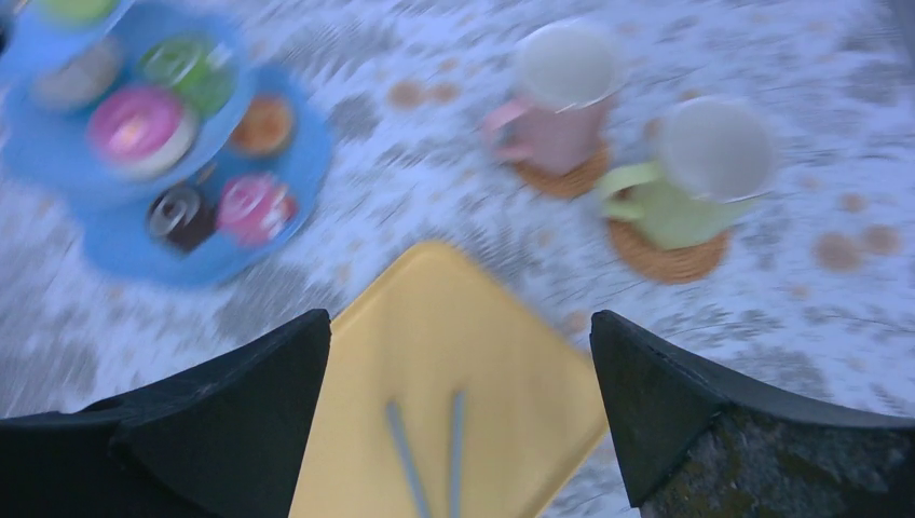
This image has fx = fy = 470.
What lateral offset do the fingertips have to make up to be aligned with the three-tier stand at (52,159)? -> 31.5cm to the left
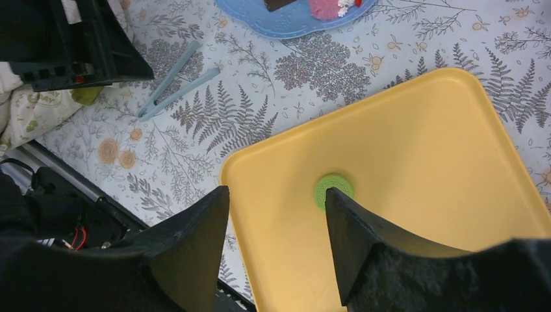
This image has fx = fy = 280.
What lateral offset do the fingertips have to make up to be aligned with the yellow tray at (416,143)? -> 15.0cm to the right
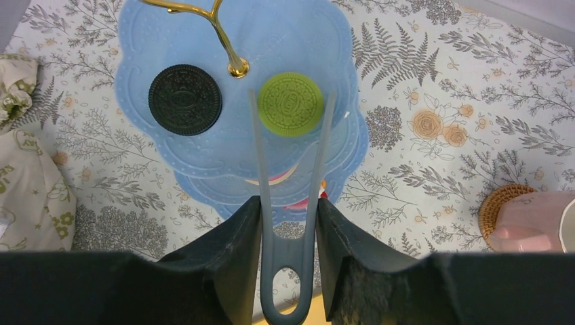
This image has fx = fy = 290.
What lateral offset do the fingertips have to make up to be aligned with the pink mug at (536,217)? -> 25.0cm to the right
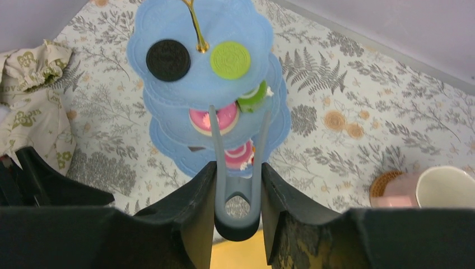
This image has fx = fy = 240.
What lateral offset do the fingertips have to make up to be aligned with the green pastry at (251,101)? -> 1.6cm to the right
